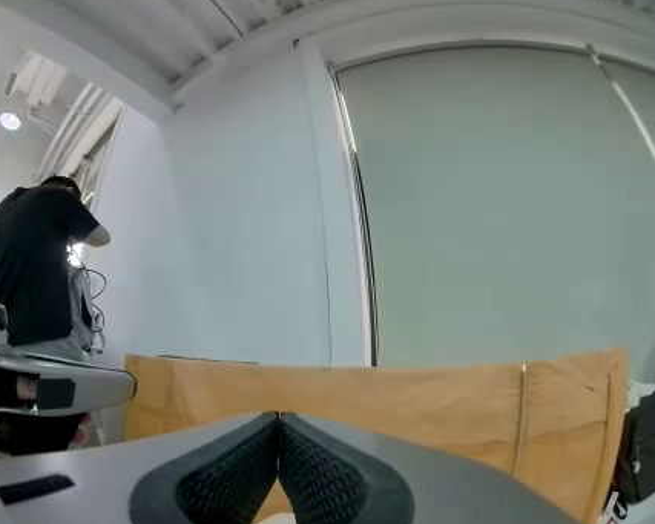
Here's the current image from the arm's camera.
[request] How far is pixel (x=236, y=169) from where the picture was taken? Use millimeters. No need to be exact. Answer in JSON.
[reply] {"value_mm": 1004}
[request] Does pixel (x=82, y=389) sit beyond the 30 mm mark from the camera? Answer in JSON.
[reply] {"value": true}
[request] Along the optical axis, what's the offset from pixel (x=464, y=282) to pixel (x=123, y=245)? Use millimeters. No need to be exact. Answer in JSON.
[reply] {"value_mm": 463}
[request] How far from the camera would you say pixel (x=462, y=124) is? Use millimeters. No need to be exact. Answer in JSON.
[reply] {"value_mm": 897}
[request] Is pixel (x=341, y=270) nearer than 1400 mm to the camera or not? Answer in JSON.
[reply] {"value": true}
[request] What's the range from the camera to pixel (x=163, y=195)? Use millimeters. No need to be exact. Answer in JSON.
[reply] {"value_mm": 1156}
